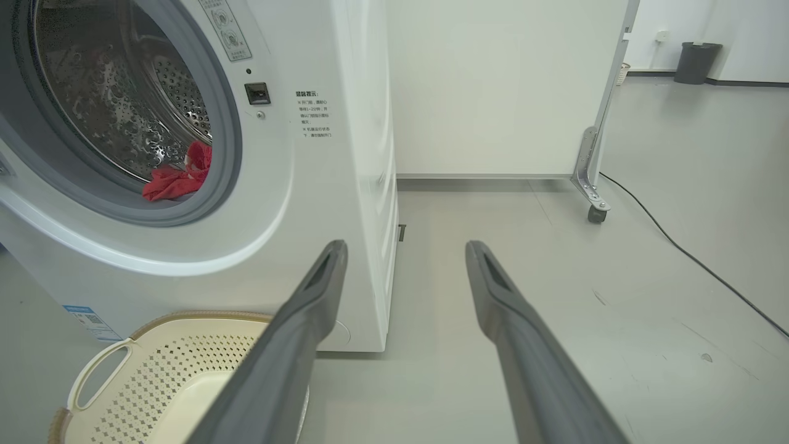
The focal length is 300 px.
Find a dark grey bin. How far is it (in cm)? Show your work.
Location: (696, 61)
Edge pixels: (679, 58), (711, 66)
Apparent span = sqrt((711 - 679)^2 + (66 - 58)^2) = 33 px
True span: about 28.2 cm
Distance from the camera = focal length * true span / apparent span = 300 * 28.2 / 33 = 256.4 cm
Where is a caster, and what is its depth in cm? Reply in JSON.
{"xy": [595, 213], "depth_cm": 85.0}
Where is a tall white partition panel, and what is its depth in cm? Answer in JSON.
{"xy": [493, 87], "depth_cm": 82.5}
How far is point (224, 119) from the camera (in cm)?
31.9
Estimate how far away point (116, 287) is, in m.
0.46
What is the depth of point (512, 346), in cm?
7.4
